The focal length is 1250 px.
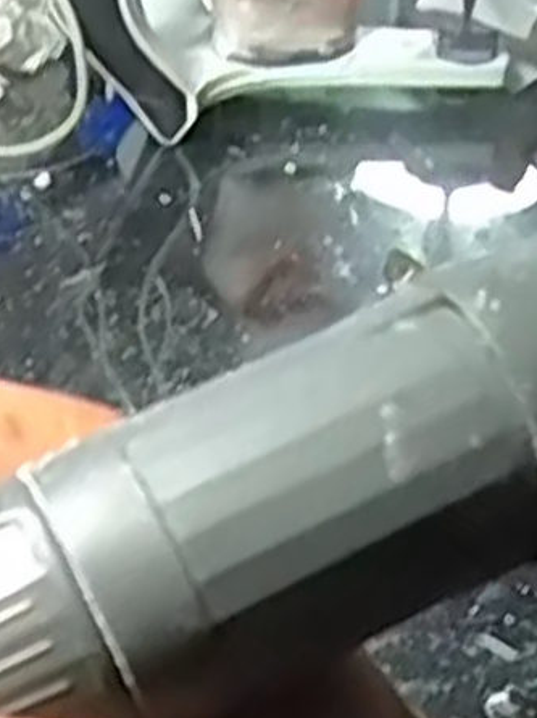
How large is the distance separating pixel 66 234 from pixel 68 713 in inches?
14.46

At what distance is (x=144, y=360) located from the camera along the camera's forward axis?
391mm

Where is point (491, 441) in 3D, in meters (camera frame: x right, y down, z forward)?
(0.019, 0.007, 0.105)

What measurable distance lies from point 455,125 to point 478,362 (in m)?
0.48

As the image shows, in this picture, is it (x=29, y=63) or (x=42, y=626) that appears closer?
(x=42, y=626)

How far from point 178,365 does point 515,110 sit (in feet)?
0.84

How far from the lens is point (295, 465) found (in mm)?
102

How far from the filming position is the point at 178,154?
0.52m

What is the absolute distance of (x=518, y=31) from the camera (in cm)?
54.2

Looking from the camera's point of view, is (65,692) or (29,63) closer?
(65,692)

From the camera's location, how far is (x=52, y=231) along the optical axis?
454 mm

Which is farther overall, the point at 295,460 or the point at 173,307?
the point at 173,307

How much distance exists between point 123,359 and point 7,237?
87mm

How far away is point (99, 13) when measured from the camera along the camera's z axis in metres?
0.47

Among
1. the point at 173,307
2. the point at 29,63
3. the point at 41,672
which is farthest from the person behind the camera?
the point at 29,63

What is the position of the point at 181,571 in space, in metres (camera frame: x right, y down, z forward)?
(-0.007, 0.017, 0.098)

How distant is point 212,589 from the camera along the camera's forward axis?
0.10 metres

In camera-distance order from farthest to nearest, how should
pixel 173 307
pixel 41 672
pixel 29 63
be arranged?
pixel 29 63 → pixel 173 307 → pixel 41 672

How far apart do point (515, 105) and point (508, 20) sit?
43 millimetres

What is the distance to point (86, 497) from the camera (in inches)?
3.98

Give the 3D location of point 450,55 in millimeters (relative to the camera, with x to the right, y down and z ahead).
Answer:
(79, -131, 553)

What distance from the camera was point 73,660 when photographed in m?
0.10
